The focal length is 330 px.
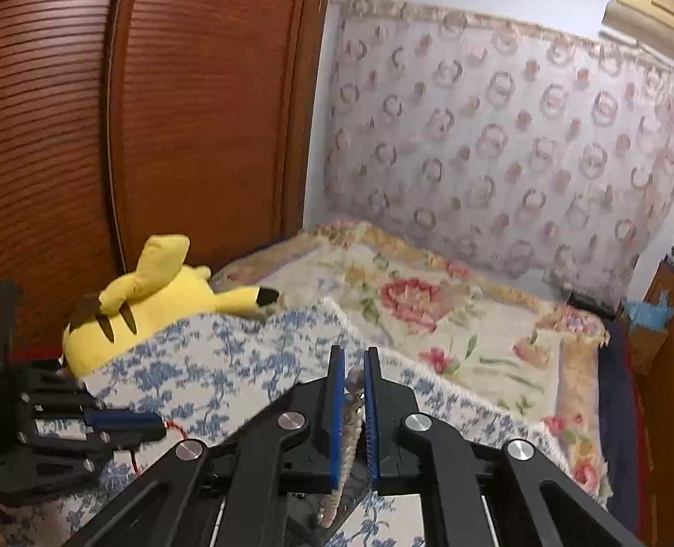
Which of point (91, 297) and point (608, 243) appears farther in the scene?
point (608, 243)

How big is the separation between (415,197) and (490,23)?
1.24 metres

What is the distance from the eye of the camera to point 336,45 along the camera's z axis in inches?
72.27

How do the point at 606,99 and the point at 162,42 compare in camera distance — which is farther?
the point at 606,99

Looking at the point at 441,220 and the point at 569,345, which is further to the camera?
the point at 441,220

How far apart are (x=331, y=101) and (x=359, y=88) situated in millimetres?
228

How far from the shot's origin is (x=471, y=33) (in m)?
1.41

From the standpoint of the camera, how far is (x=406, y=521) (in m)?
0.25

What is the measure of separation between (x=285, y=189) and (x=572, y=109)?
1616mm

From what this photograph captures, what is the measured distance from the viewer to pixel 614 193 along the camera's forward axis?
4.331 feet

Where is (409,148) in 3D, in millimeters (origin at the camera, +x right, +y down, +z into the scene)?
(447, -783, 1910)

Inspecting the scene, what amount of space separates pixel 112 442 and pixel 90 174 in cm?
78.7

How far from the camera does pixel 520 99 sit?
1453 millimetres

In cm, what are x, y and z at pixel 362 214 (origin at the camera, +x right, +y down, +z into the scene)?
(17.8, -41.3, 226.4)

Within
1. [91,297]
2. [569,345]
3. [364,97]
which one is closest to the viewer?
[91,297]

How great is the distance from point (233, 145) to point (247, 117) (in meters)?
0.12

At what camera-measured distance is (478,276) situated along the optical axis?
128.1cm

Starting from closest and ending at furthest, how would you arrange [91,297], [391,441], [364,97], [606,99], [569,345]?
[391,441], [91,297], [569,345], [606,99], [364,97]

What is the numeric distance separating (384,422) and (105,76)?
0.92 m

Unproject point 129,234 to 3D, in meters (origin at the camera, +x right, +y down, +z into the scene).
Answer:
(-0.585, -0.110, 0.786)

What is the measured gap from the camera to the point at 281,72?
1059mm

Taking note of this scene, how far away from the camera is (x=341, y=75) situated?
1.92 meters

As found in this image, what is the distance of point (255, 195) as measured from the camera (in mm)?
1215
